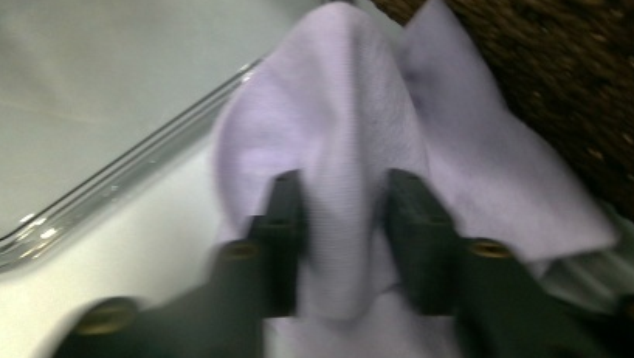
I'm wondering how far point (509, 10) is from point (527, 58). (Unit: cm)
That's roughly 1.6 centimetres.

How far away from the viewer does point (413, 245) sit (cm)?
Looks like 7.3 centimetres.

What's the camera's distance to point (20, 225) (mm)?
Roughly 136 millimetres.

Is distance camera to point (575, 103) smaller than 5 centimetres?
no

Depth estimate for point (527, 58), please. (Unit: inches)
4.2 inches.

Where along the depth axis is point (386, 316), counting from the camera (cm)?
I'd estimate 8.7 centimetres.

